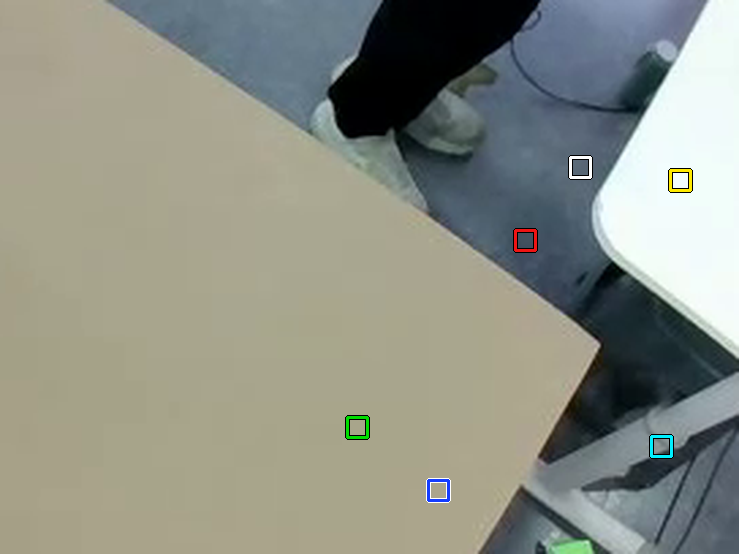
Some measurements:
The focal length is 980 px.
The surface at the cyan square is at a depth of 1.32 meters.
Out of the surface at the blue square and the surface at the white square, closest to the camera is the surface at the blue square.
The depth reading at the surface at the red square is 1.91 meters.
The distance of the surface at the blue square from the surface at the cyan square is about 0.67 meters.
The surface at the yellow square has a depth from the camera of 0.93 meters.
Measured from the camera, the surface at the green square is 0.76 meters away.
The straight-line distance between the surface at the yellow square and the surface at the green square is 0.42 meters.
